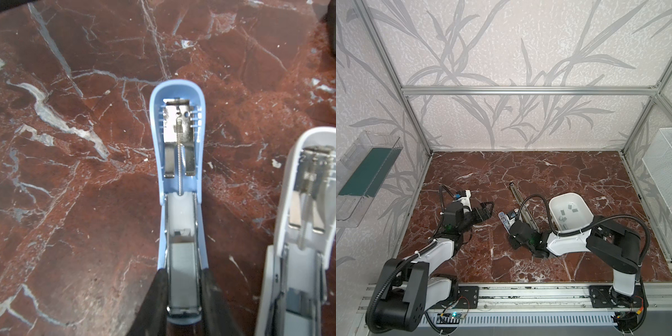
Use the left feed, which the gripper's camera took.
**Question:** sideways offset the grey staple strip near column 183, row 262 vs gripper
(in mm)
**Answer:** 2 mm right or so.

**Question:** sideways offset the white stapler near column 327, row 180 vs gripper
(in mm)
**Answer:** 70 mm right or so.

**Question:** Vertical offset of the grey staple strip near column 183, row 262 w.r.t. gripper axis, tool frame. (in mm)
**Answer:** Nudge it 9 mm up.

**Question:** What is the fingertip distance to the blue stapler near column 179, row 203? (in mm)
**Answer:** I estimate 34 mm.

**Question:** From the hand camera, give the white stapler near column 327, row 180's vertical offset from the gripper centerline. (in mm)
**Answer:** Nudge it 43 mm up.

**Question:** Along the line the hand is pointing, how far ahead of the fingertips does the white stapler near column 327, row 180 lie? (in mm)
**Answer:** I'd say 15 mm.

